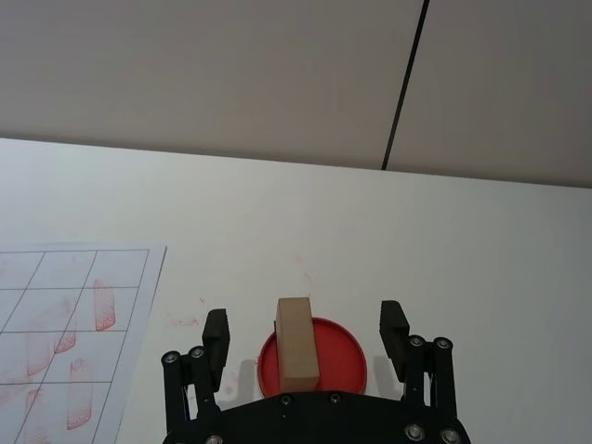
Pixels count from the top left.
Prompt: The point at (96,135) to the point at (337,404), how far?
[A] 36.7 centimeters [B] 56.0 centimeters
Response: [A] 36.7 centimeters

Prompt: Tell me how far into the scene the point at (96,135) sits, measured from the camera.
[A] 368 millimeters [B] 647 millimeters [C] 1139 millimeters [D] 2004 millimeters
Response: [A] 368 millimeters

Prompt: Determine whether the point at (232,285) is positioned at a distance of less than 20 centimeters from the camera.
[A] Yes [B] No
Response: [B] No

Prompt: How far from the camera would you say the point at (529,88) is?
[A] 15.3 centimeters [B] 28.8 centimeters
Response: [B] 28.8 centimeters

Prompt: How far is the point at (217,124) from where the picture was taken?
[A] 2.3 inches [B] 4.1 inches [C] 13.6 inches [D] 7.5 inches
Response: [C] 13.6 inches

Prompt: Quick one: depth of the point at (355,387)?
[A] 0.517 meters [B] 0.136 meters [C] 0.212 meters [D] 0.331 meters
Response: [C] 0.212 meters

